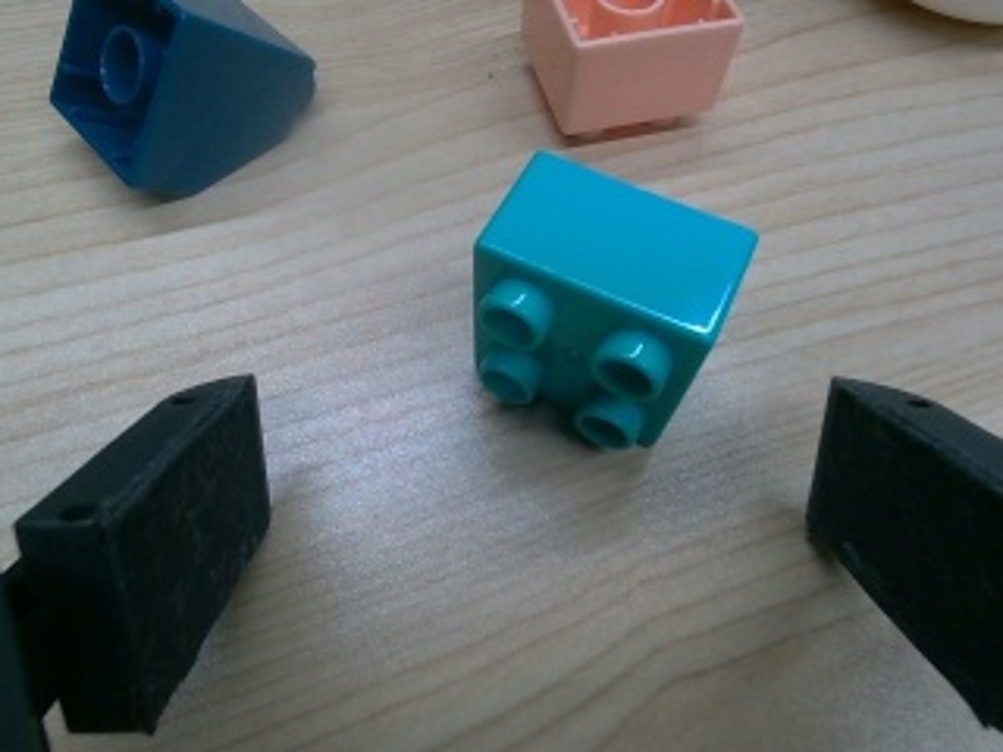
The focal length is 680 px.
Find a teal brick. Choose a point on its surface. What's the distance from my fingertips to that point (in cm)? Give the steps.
Where the fingertips would meet: at (532, 422), depth ≈ 11.4 cm
Teal brick: at (609, 314), depth ≈ 8.4 cm
Forward = object depth - fingertip depth = 8.4 - 11.4 = -3.0 cm
Right of the fingertips ≈ 0.7 cm
Down from the fingertips ≈ -1.5 cm
Total distance = √(forward² + right² + down²) = √((-3.0)² + 0.7² + (-1.5)²) = 3.4 cm
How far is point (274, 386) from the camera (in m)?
0.112
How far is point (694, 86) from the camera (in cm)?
12.9
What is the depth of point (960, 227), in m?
0.128
